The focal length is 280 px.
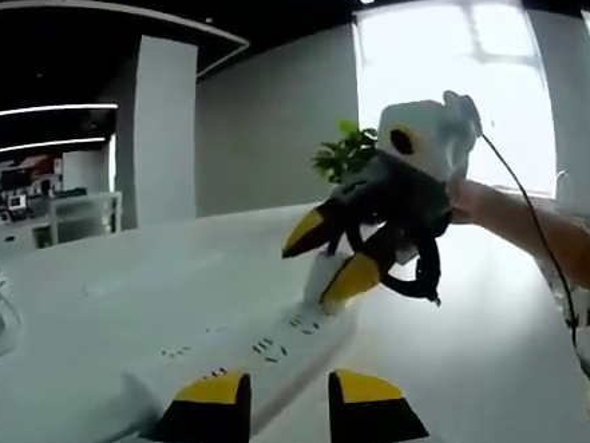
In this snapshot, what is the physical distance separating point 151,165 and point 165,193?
0.322 meters

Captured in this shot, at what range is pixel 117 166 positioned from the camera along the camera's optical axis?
8.365 feet

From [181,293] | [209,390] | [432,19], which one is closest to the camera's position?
[209,390]

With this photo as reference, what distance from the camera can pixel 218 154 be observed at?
11.201 ft

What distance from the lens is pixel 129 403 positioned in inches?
5.44

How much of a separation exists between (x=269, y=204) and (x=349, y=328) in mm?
2854

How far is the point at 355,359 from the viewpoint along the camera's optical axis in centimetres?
21.2

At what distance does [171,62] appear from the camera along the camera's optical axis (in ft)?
7.973

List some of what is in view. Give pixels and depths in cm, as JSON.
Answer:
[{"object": "white power strip", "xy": [244, 355], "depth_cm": 18.5}, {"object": "white desk", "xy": [471, 348], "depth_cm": 20.7}]

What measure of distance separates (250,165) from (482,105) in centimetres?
243.9

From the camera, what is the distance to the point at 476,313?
0.270 m

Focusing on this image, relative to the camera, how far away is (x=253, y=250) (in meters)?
0.576

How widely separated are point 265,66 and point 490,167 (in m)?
2.492

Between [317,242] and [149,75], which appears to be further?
[149,75]

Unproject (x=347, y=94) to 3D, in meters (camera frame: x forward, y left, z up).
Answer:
(2.385, -0.485, 1.168)

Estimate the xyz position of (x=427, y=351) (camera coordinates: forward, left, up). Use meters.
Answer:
(0.214, -0.120, -0.113)

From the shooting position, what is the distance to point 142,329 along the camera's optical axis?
243 mm
